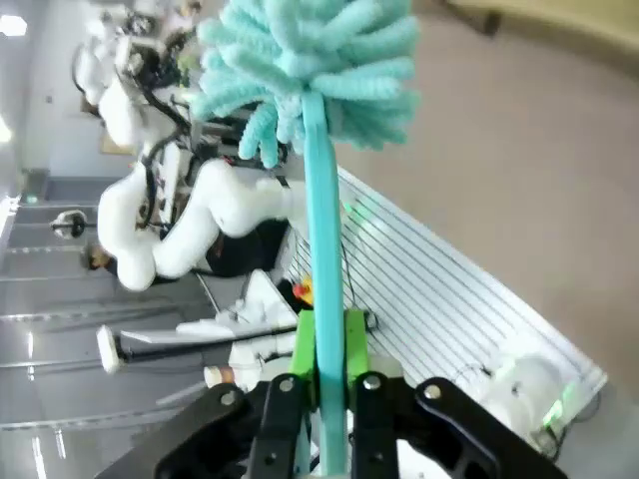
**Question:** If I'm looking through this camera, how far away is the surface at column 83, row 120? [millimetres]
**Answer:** 5029

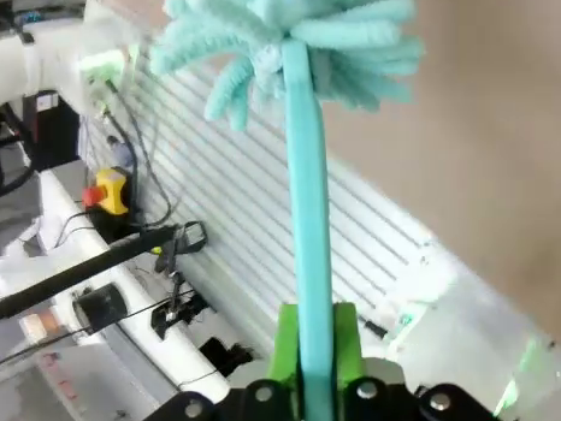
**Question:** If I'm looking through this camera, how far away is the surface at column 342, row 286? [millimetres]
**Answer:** 588

